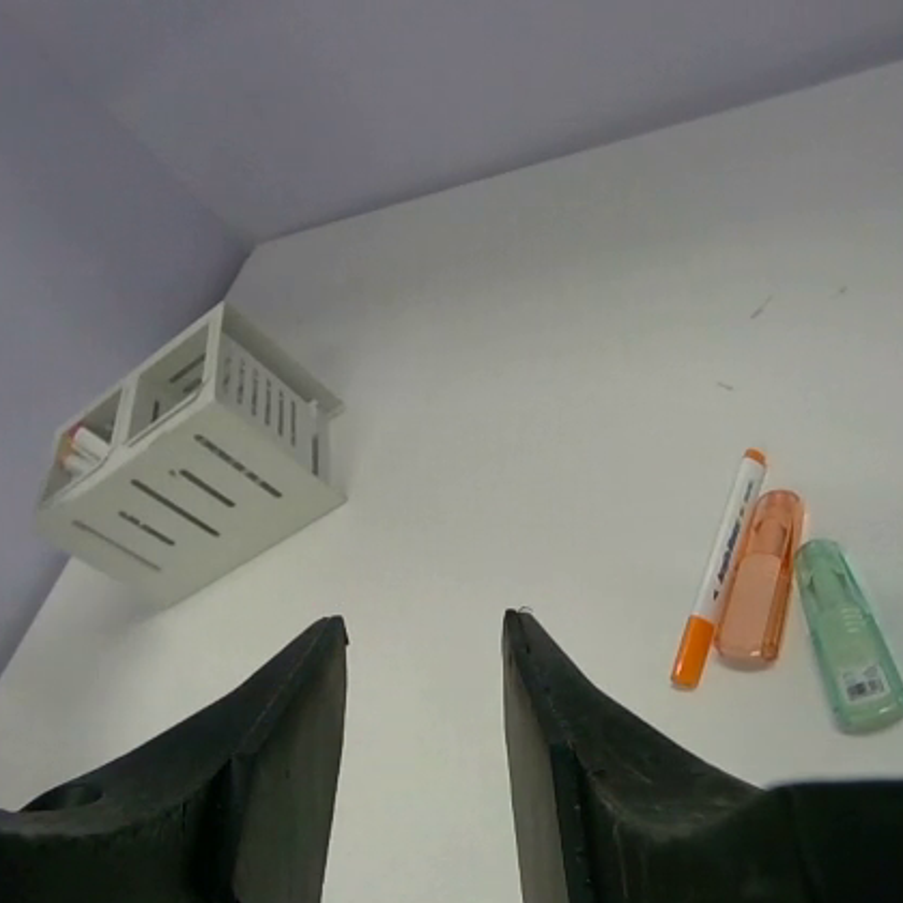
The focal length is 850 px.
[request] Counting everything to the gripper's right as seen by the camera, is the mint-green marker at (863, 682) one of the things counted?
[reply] yes
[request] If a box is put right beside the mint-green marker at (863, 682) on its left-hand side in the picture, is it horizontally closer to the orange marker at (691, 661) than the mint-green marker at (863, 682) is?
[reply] yes
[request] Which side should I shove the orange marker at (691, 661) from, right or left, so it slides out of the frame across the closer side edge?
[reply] left
